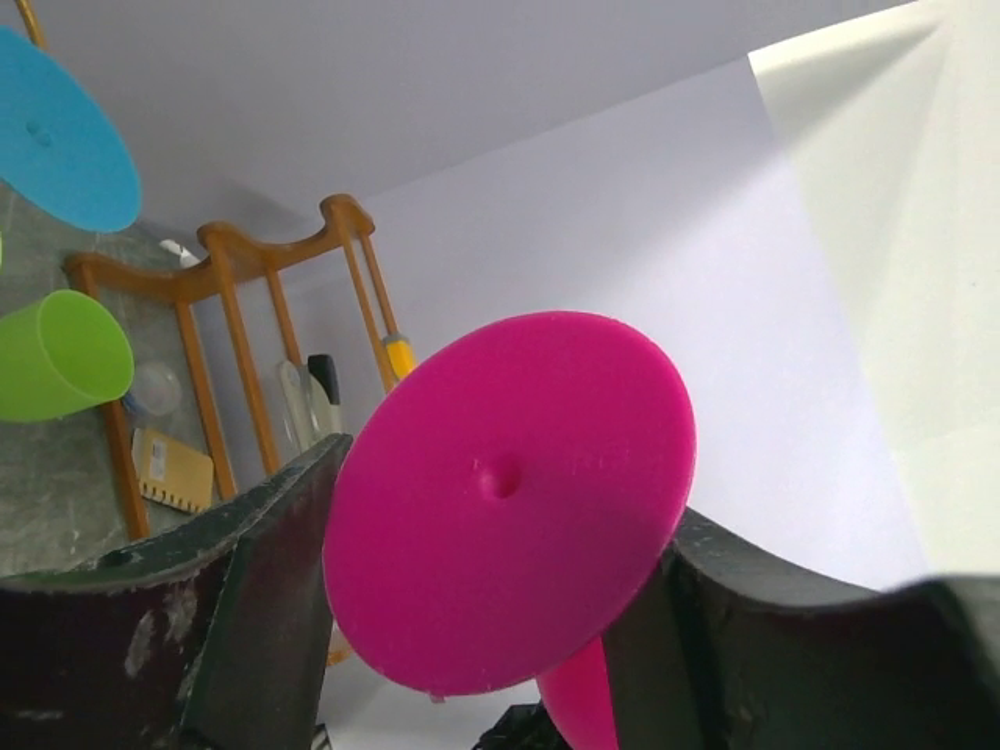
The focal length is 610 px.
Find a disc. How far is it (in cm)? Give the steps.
Pixel: (511, 488)
Edge pixels: (375, 669), (638, 333)
Size in pixels = sqrt((638 - 375)**2 + (669 - 333)**2) = 427 px
True size ~ 7.3 cm
Depth = focal length * true size / size in pixels = 610 * 7.3 / 427 = 10.4 cm
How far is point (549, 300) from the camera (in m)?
0.88
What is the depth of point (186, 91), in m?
0.63
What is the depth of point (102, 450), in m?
0.63
